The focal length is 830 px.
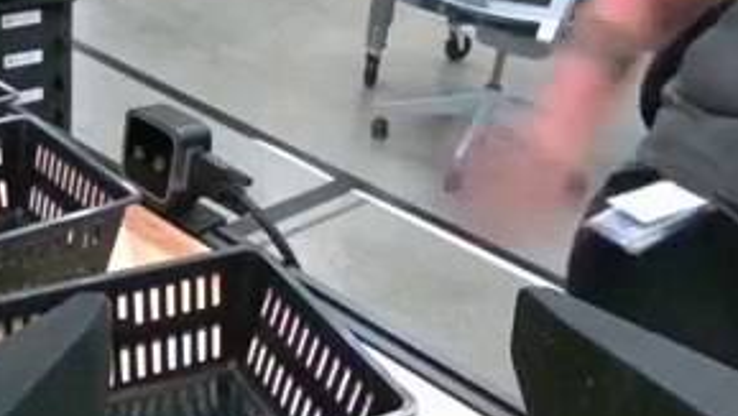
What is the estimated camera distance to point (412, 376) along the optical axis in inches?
15.13

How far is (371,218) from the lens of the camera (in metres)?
2.129

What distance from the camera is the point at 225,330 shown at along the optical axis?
350mm

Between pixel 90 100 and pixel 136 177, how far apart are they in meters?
2.237

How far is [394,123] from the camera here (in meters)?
2.629

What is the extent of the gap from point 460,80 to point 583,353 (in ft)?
9.998

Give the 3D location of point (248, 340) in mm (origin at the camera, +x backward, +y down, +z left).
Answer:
(-350, 56, 52)

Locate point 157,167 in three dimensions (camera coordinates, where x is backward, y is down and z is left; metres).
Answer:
(-0.456, -0.023, 0.121)

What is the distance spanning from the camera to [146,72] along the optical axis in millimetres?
2685

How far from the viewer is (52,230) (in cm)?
35.2

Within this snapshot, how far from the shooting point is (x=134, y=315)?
1.061ft

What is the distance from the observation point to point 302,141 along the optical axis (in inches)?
93.53

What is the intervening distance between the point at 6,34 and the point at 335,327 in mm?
671

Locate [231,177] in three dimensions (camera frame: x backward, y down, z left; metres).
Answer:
(-0.457, -0.017, 0.078)

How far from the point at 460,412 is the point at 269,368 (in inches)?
3.43

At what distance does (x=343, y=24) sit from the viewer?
3451mm
